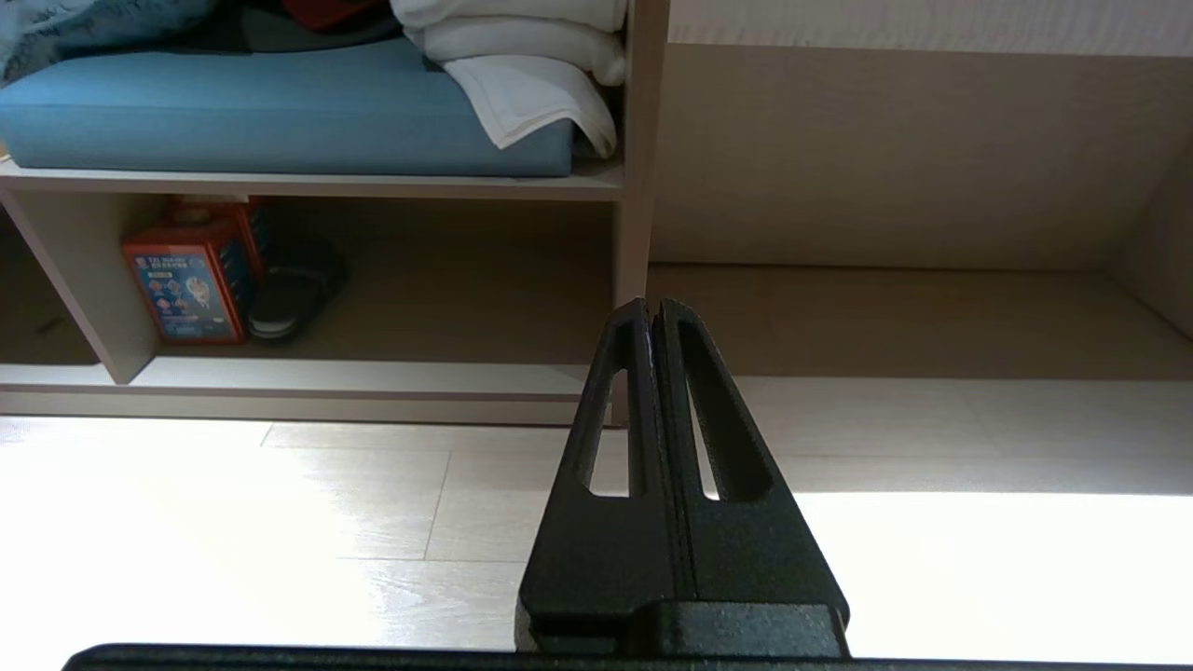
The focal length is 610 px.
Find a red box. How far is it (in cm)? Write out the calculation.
Location: (188, 262)
Endpoints: (177, 226), (210, 343)
Span in the image = sqrt((210 - 177)^2 + (343 - 226)^2) = 122 px
Physical span ≈ 19.9 cm
Distance = focal length * physical span / span in the image = 610 * 19.9 / 122 = 99.5 cm
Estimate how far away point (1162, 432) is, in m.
1.032
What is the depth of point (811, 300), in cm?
130.8
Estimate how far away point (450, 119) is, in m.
0.739
